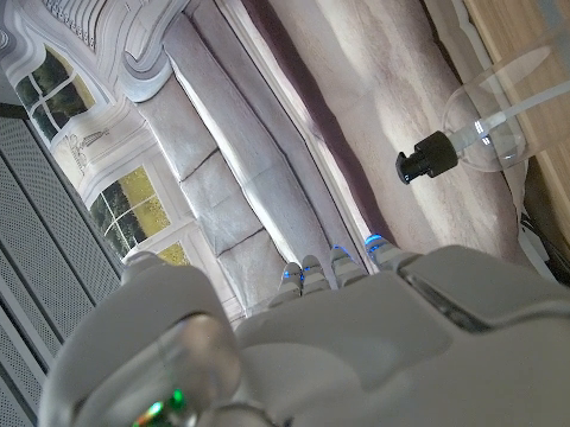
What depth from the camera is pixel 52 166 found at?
4.573 ft

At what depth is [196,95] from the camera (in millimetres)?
517

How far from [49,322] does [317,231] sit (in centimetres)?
125.3

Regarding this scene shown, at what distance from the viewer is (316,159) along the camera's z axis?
0.499 m

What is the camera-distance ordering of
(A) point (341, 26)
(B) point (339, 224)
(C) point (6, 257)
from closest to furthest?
(A) point (341, 26) < (B) point (339, 224) < (C) point (6, 257)

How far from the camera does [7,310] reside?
93.2 centimetres

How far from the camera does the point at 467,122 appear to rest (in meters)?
0.214

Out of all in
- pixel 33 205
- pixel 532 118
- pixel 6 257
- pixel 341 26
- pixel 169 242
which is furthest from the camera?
pixel 33 205

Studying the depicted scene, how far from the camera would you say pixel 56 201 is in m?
1.326

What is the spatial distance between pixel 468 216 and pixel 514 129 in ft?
0.807

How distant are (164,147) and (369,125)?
0.460 meters

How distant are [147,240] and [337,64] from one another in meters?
0.538

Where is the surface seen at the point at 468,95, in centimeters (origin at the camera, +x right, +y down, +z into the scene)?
(13.5, -8.1, 21.3)

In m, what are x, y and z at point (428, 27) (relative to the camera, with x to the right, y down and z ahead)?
(0.190, -0.229, 0.381)

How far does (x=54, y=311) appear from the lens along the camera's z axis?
107.6cm

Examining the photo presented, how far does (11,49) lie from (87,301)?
1.030 m

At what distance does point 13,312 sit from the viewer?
947mm

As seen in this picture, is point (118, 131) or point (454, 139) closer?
point (454, 139)

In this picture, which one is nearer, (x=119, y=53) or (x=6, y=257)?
(x=119, y=53)

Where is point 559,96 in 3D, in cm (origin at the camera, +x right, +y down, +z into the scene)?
(18.0, -7.0, 19.4)

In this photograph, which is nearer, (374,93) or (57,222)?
(374,93)

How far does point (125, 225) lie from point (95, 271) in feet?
3.242

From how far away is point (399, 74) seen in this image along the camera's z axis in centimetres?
39.6
